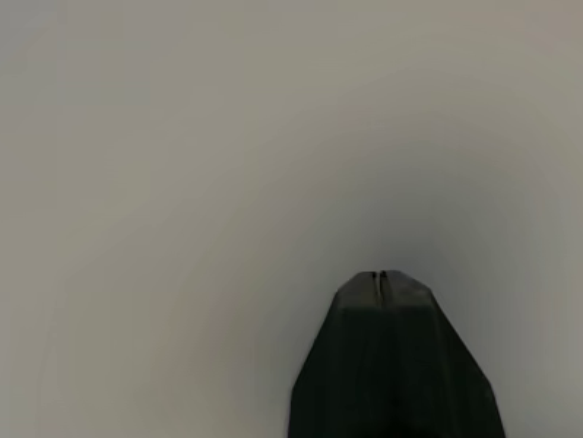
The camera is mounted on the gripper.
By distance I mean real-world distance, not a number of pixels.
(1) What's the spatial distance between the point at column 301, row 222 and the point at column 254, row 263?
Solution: Roughly 20 millimetres.
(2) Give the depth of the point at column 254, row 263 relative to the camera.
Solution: The camera is 188 millimetres from the point at column 254, row 263.
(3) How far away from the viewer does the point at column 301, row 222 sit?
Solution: I'd say 187 millimetres.
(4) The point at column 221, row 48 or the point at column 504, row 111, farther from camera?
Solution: I think the point at column 221, row 48.
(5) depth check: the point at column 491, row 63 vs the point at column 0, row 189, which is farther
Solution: The point at column 0, row 189, by depth.
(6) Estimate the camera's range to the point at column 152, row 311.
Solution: 195 millimetres from the camera.
